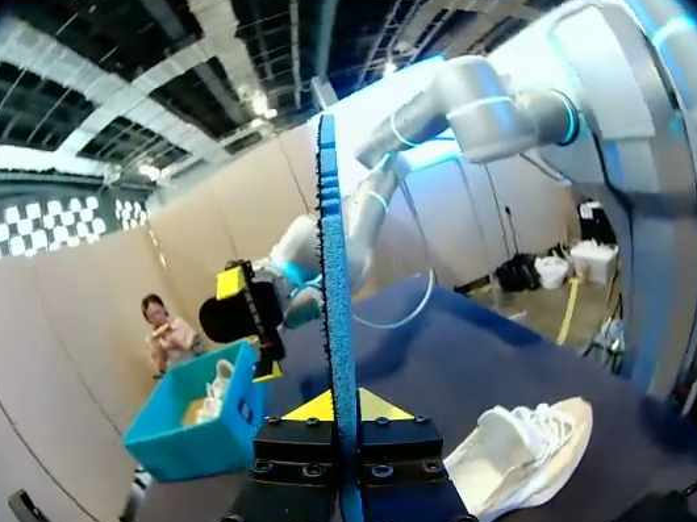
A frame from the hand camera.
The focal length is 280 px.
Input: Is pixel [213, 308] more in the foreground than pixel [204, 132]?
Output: Yes
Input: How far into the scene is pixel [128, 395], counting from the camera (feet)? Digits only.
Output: 5.0
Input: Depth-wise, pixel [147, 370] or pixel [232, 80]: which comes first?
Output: pixel [147, 370]
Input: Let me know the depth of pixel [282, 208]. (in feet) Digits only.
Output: 7.5
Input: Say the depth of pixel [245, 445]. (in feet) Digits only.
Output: 1.4
